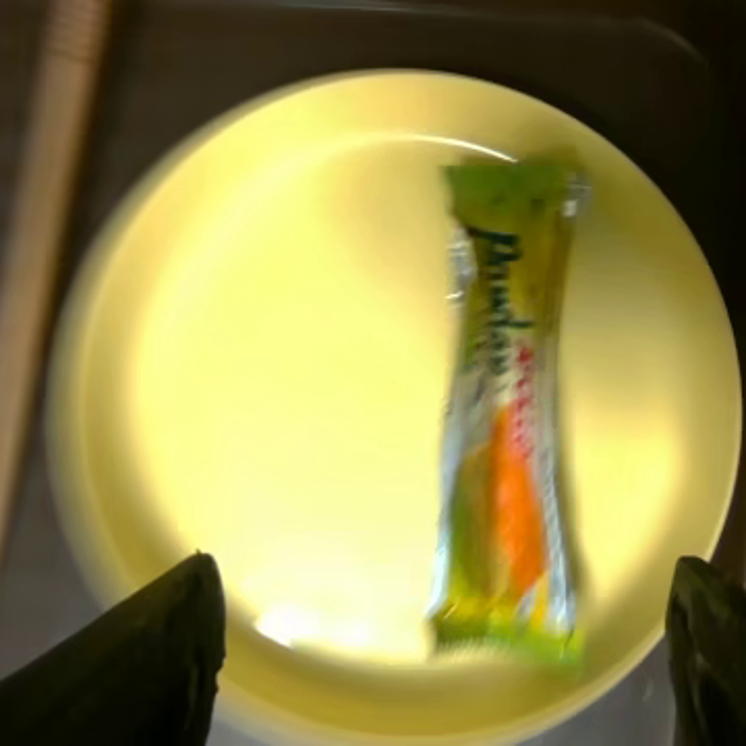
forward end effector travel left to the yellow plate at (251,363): 11 centimeters
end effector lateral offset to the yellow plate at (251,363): 6 centimeters to the left
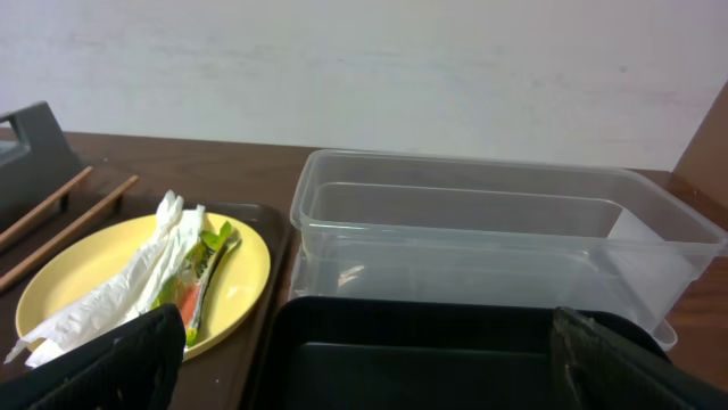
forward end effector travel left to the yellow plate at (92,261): 21 centimeters
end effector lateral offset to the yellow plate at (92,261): 25 centimeters to the left
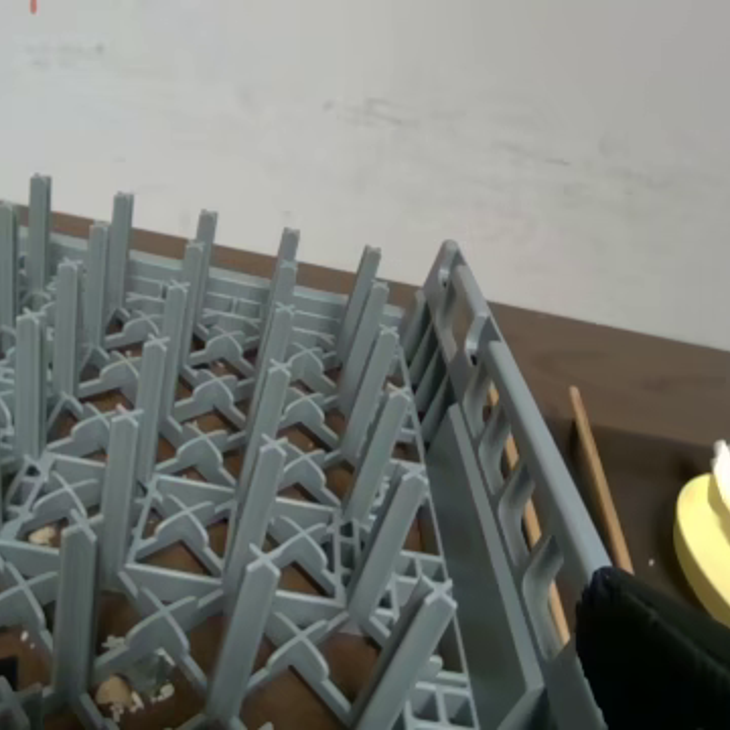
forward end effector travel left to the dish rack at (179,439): 23 centimeters
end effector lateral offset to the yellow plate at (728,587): 24 centimeters to the right
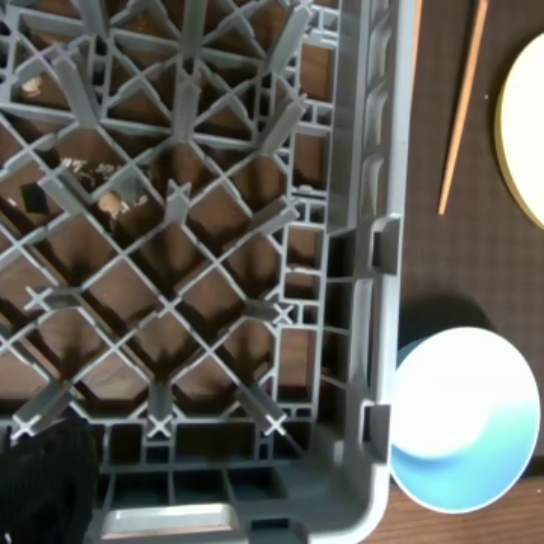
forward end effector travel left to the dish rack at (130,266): 20 centimeters
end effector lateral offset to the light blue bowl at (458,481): 9 centimeters to the right
